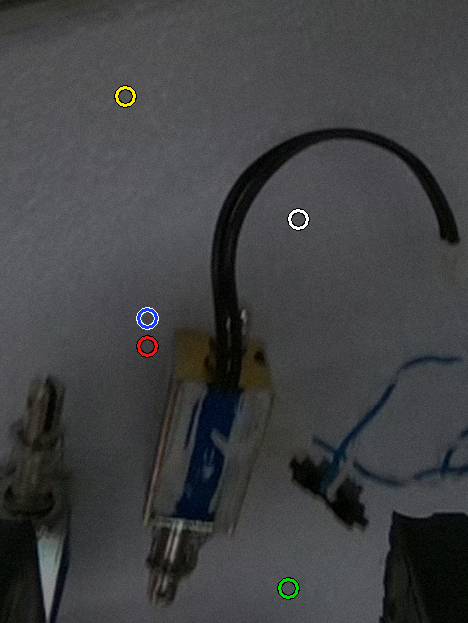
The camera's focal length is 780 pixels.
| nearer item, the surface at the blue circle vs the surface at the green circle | The surface at the blue circle. |
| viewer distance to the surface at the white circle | 0.124 meters. |
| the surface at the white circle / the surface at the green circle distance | 0.081 meters. |
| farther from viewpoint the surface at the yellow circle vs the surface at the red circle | The surface at the red circle. |
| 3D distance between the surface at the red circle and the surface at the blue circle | 0.005 meters. |
